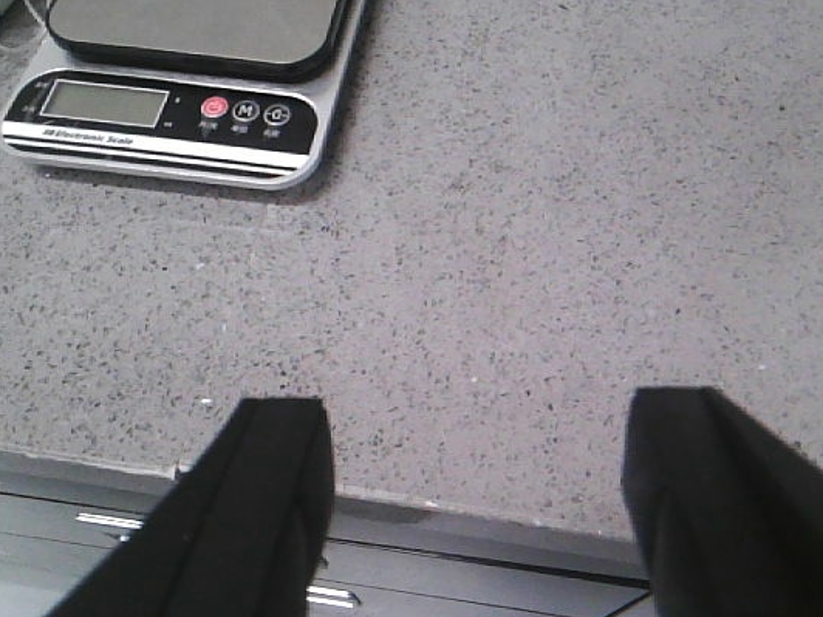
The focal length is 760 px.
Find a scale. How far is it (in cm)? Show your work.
Location: (192, 57)
Edge pixels: (50, 9), (353, 42)
Size in pixels = √((353 - 50)² + (42 - 9)²) = 305 px
Actual size ≈ 14.2 cm
Distance = focal length × actual size / size in pixels = 760 × 14.2 / 305 = 35.4 cm
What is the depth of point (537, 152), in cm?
36.9
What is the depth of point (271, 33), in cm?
35.8
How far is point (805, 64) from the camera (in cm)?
40.1
